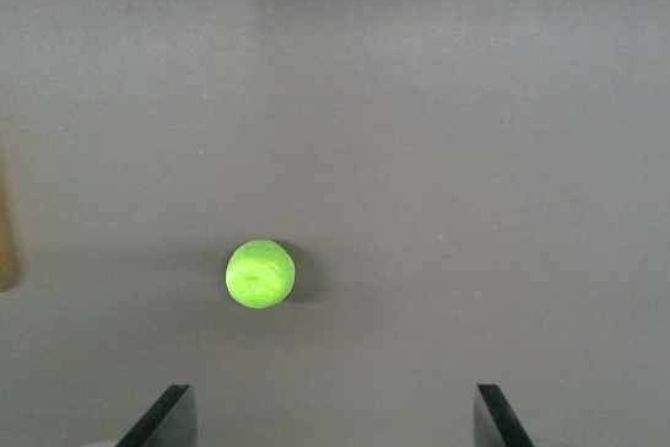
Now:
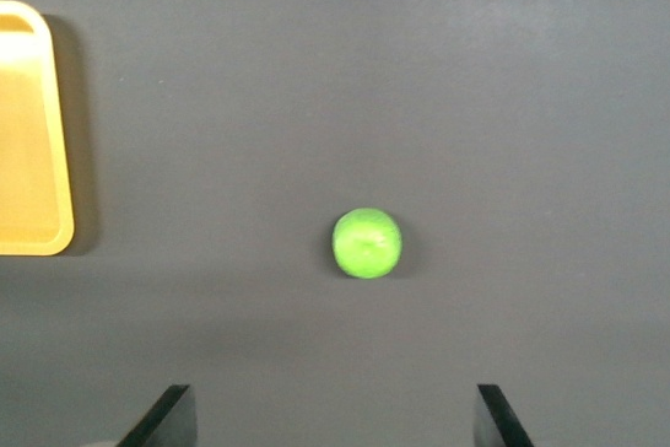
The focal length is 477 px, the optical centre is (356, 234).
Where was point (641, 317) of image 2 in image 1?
[536, 331]
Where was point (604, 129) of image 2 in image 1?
[485, 154]
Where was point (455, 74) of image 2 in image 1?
[336, 108]
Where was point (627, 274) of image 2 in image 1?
[520, 291]
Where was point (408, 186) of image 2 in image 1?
[300, 216]
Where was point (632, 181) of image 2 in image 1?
[517, 203]
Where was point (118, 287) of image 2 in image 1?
[40, 320]
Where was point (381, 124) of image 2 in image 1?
[269, 159]
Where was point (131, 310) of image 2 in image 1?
[54, 339]
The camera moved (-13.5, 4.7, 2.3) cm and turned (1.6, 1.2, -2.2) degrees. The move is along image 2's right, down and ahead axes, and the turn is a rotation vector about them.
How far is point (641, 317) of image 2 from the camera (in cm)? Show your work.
Match in image 1: (536, 331)
Lens distortion: small
Corrected for the turn = (536, 331) rotated by (-1.6, -1.2, 2.2) degrees = (522, 351)
Disparity in x = 522 − 641 = -119 px
Pixels from centre = 522 − 356 = 166 px
Depth = (focal length × move right − pixels from centre × move ahead) ÷ disparity = (477 × (-13.5) − 166 × 2.3) ÷ (-119) = (-6439.5 − 381.8) ÷ (-119) = -6821.3 ÷ (-119) = 57.3 cm
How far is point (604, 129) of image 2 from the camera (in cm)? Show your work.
Match in image 1: (485, 154)
Lens distortion: small
Corrected for the turn = (485, 154) rotated by (-1.6, -1.2, 2.2) degrees = (477, 173)
Disparity in x = 477 − 604 = -127 px
Pixels from centre = 477 − 356 = 121 px
Depth = (focal length × move right − pixels from centre × move ahead) ÷ disparity = (477 × (-13.5) − 121 × 2.3) ÷ (-127) = (-6439.5 − 278.3) ÷ (-127) = -6717.8 ÷ (-127) = 52.9 cm
